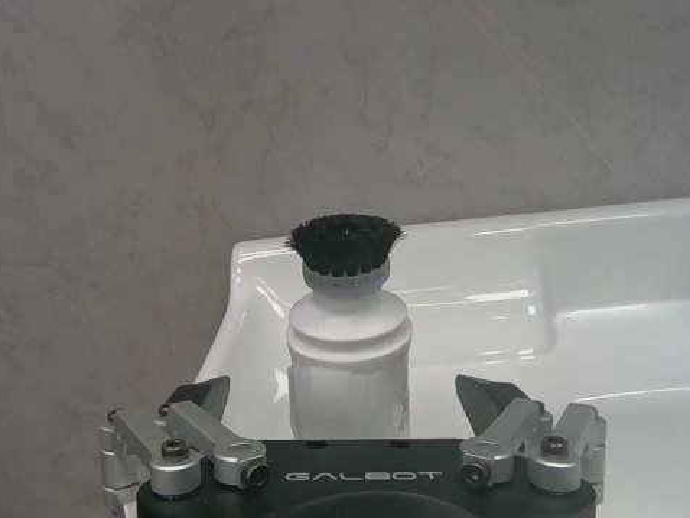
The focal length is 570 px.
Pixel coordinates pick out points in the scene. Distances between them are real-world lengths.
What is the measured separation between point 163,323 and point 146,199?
10.1 centimetres

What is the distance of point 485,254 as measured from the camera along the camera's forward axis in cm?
38.3

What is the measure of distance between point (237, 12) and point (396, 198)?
15.8 cm

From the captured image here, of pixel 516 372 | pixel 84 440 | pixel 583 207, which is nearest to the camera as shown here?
pixel 516 372

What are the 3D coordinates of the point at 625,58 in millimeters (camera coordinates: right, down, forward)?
(177, -127, 366)

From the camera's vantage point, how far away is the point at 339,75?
36.4cm

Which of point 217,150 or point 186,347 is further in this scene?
point 186,347

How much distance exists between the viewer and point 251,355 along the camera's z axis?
1.135 feet

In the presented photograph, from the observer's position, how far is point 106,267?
16.36 inches

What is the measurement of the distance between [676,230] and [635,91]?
9.4 cm

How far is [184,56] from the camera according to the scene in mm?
357

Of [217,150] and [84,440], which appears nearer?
[217,150]

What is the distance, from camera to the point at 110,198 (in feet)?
1.291

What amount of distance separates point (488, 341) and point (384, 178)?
0.128m

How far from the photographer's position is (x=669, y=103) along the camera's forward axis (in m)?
0.376

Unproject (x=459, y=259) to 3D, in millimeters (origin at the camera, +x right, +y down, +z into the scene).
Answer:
(76, 0, 383)

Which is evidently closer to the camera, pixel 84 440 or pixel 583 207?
pixel 583 207

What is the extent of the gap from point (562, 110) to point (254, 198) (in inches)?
8.36

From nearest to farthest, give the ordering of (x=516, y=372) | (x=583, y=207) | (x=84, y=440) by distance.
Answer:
(x=516, y=372)
(x=583, y=207)
(x=84, y=440)

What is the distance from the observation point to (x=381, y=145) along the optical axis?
0.382m

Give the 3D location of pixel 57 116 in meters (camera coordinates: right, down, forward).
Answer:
(-0.193, -0.096, 0.370)

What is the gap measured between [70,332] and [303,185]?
8.81 inches

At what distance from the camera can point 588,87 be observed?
0.372m
